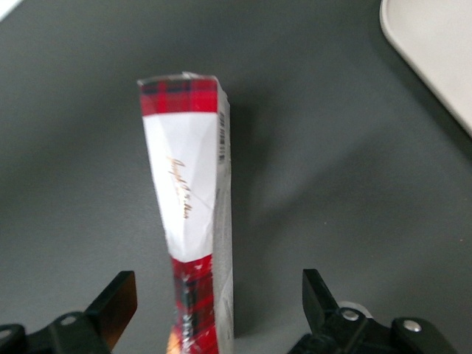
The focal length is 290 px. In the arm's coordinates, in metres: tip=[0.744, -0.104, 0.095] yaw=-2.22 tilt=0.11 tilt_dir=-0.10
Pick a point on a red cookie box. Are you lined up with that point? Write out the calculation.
Red cookie box: pixel (190, 221)
Going straight down, the gripper lands at: (216, 272)
Offset right in the picture: about -0.010 m
Offset up in the picture: about 0.034 m
Picture right, in the arm's axes = (cos(yaw), sin(yaw)) = (cos(-2.22), sin(-2.22)) = (-0.605, -0.797)
Picture up, in the arm's axes = (-sin(yaw), cos(yaw)) = (0.797, -0.605)
Move = offset right * picture right + offset up * picture up = -0.010 * (-0.605, -0.797) + 0.034 * (0.797, -0.605) = (0.033, -0.013) m
Target = tip + move = (0.744, -0.104) + (0.033, -0.013) = (0.777, -0.117) m
Length of the move = sqrt(0.033^2 + (-0.013)^2) = 0.035 m
Lined up (within 0.02 m)? 0.035 >= 0.02, so no
